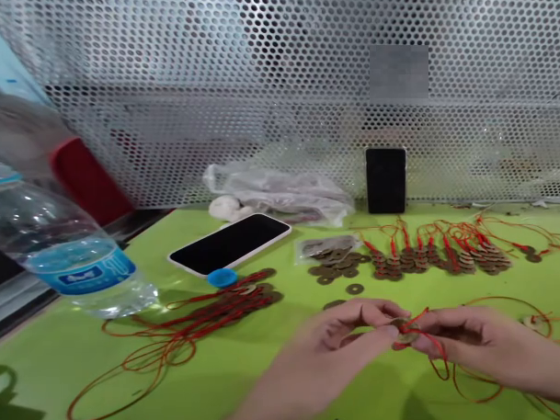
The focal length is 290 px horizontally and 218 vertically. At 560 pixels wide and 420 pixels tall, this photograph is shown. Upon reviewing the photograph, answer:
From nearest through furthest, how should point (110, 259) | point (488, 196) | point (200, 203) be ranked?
1. point (110, 259)
2. point (488, 196)
3. point (200, 203)

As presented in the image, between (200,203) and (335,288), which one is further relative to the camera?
(200,203)

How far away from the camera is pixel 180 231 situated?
59.4 centimetres

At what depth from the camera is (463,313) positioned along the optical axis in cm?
17.2

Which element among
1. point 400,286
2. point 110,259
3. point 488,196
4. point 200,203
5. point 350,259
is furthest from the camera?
point 200,203

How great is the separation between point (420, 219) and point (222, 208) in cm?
35.2

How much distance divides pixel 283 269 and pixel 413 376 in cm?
25.4

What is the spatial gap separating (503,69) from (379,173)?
0.291 meters

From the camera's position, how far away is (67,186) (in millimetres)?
1693

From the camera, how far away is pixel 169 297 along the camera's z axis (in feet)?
1.443

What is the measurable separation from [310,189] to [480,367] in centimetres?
47.0

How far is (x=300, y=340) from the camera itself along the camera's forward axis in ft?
0.599

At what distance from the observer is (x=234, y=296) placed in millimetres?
406

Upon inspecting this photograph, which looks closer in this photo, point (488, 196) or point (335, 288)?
point (335, 288)

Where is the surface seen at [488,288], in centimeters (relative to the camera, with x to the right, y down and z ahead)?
(25.5, 13.5, 30.1)

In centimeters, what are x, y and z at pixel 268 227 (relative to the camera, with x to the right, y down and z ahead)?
(-2.0, 4.6, 62.1)

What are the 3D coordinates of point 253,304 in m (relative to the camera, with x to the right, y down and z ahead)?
(-0.030, 0.152, 0.384)

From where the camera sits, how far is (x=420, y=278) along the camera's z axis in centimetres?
35.4

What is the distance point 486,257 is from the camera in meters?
0.357

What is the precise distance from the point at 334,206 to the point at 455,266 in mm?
251

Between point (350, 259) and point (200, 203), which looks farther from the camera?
point (200, 203)

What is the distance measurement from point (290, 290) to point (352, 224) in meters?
0.208

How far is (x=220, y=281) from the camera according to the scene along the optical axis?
1.437 ft
